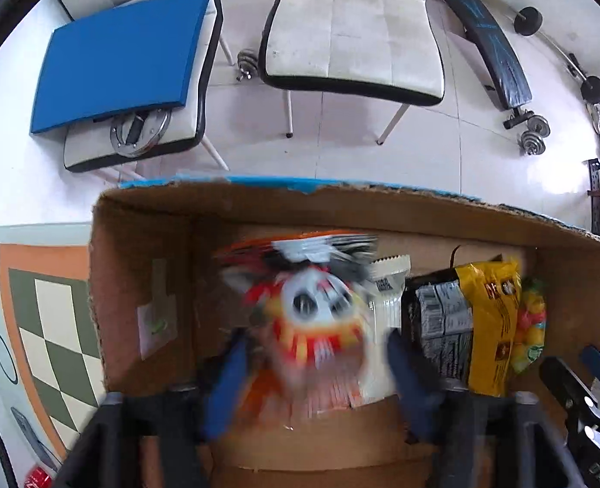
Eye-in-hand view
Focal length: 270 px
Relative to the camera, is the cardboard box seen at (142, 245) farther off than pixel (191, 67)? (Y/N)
N
